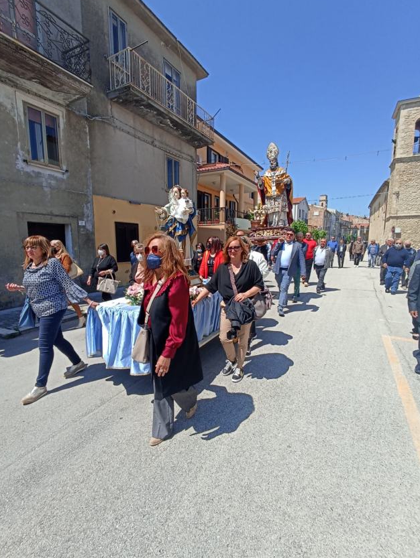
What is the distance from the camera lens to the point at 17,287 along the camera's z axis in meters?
3.41

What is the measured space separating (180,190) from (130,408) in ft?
13.6

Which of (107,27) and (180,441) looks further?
(107,27)

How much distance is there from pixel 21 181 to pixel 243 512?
899cm

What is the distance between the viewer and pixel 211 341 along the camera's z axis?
4.94m

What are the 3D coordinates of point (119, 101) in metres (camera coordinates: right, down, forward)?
(-3.36, -6.62, 10.24)

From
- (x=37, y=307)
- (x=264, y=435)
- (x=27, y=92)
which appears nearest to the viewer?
(x=264, y=435)

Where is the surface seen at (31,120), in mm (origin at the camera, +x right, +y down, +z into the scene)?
(-5120, -4535, 7894)

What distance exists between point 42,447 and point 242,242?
287 centimetres

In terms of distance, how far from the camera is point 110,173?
10325 millimetres

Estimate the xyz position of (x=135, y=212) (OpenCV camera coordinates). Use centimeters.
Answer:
(-309, -277, 1149)

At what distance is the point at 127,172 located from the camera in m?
11.0

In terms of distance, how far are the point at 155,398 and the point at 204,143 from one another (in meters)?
15.0

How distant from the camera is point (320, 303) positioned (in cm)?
777

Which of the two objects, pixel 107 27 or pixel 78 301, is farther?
pixel 107 27

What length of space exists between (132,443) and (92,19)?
12.7 meters

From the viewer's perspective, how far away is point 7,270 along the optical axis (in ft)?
24.4

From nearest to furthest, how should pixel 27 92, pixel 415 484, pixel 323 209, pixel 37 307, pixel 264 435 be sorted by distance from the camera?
pixel 415 484, pixel 264 435, pixel 37 307, pixel 27 92, pixel 323 209

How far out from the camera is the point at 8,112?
7250mm

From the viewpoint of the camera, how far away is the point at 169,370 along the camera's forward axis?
7.60ft

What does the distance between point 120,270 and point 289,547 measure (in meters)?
10.6

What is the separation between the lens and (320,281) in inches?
366

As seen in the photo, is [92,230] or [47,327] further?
[92,230]
